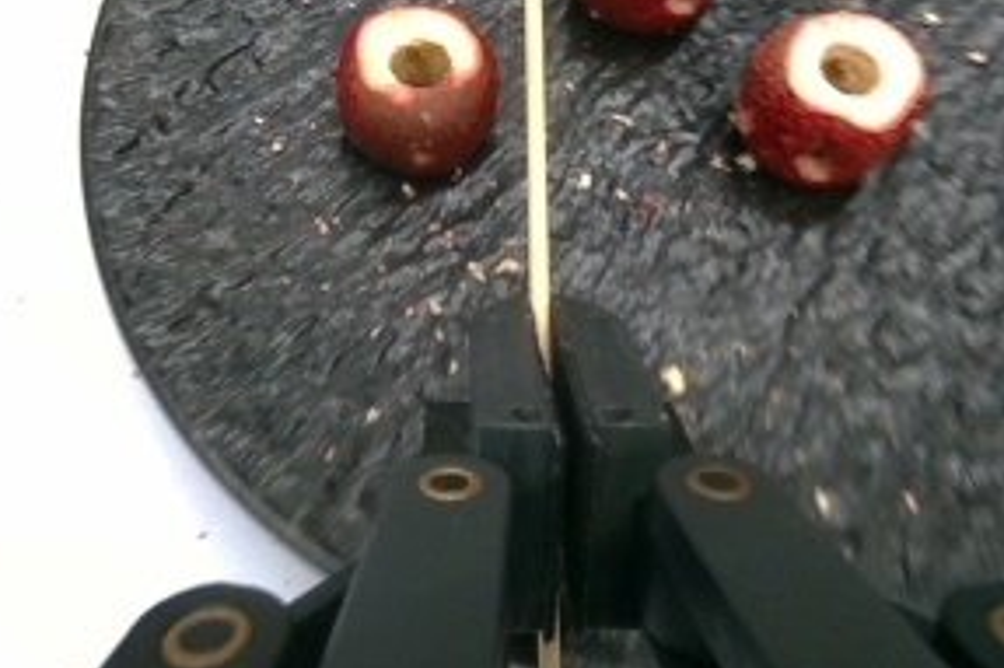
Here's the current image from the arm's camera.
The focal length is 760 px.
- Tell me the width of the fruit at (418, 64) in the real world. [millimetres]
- approx. 28 millimetres
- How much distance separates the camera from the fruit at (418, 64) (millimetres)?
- approx. 135 millimetres
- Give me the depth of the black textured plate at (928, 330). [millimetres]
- approx. 131 millimetres
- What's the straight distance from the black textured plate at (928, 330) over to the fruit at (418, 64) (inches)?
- approx. 4.0 inches
